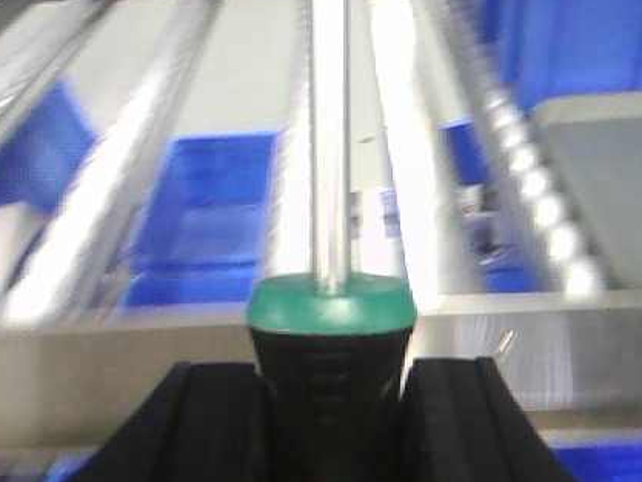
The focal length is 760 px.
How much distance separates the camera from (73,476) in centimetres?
8.4

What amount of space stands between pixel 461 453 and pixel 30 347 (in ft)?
1.07

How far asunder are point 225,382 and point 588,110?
1.750 feet

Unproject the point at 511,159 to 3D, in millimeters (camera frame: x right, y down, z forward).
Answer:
(140, -60, 553)

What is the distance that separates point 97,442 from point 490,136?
37.6cm

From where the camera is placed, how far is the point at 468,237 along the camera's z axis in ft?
1.47

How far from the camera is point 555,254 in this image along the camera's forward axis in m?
0.45

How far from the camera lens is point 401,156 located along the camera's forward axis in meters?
0.53

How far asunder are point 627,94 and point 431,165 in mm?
179

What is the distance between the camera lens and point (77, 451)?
0.40 metres

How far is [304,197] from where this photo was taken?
502mm

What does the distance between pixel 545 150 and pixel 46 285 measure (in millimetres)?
335

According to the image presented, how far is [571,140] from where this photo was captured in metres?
0.54

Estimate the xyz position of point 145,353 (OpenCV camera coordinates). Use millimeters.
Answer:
(-85, 55, 375)

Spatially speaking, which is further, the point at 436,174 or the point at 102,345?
the point at 436,174

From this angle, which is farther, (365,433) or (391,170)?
(391,170)

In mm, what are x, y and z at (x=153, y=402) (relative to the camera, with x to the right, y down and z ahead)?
(-22, 21, 101)

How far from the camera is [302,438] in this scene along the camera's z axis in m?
0.10

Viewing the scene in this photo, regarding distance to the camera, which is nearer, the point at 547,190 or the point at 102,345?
the point at 102,345

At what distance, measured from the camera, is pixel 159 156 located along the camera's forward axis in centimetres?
64.3

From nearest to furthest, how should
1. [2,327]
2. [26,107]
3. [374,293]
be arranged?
[374,293], [2,327], [26,107]

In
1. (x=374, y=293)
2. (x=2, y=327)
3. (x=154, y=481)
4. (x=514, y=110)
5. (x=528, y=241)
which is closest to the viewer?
(x=154, y=481)

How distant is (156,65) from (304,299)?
27.08 inches
